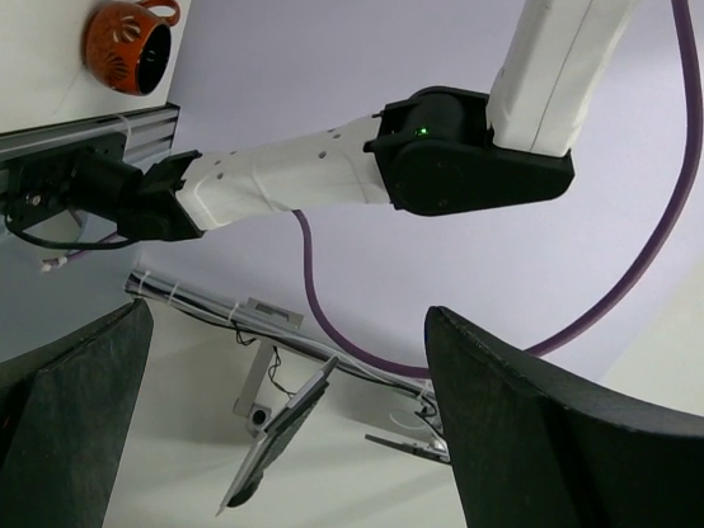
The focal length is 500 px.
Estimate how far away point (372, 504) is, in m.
1.16
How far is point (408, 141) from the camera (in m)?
0.35
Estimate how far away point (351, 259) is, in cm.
84.1
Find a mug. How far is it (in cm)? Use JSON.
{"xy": [127, 39], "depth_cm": 43.8}
